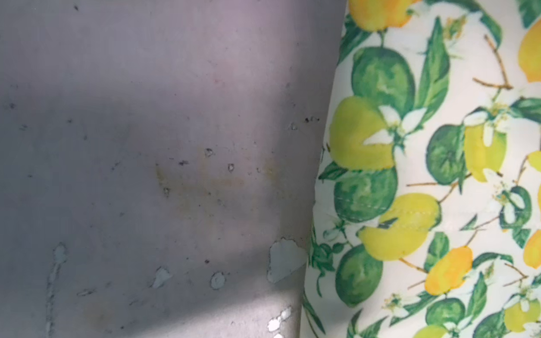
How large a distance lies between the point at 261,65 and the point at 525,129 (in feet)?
0.344

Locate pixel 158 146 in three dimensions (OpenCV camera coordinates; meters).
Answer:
(-0.044, -0.008, 0.126)

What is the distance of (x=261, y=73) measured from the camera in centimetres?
13.1

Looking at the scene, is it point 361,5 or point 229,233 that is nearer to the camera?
point 361,5

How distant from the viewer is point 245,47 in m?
0.130

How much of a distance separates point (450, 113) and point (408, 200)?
0.098ft

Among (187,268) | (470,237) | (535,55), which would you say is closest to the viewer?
(535,55)

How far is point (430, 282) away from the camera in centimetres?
10.9

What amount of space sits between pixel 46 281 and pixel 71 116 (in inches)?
2.31

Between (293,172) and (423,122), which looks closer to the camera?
(423,122)

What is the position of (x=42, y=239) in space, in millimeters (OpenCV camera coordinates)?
(-83, 25, 121)

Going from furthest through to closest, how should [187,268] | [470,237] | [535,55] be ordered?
1. [187,268]
2. [470,237]
3. [535,55]

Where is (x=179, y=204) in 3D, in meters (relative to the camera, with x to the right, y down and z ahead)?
(-0.037, 0.015, 0.127)

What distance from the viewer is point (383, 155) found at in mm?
89

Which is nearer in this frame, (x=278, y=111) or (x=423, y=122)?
(x=423, y=122)

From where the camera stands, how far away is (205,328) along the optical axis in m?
0.129

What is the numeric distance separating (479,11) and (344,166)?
2.16 inches

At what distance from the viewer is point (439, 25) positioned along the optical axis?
0.076 meters

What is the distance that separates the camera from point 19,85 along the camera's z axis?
0.392 feet

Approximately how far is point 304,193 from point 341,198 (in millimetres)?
39

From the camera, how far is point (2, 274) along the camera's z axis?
119 millimetres

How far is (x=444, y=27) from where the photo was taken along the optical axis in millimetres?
76

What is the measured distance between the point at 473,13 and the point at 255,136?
0.289 ft
